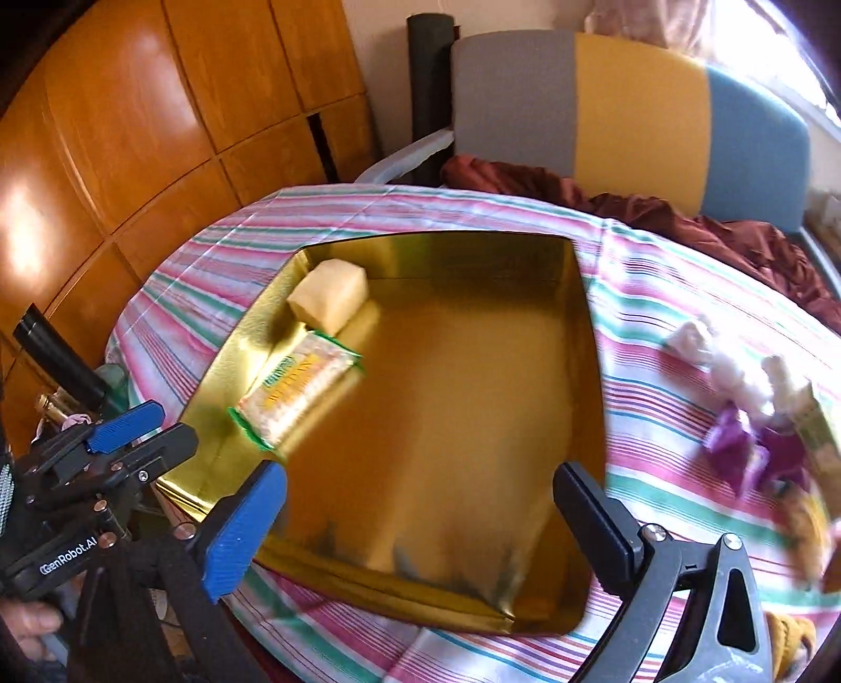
the pale yellow block at (329, 295) width, estimated: 7 cm
which farther the dark red cloth at (631, 210) vs the cracker packet at (300, 389): the dark red cloth
the gold tray at (531, 273) observed depth: 27 cm
the pale yellow block at (329, 295) depth: 28 cm
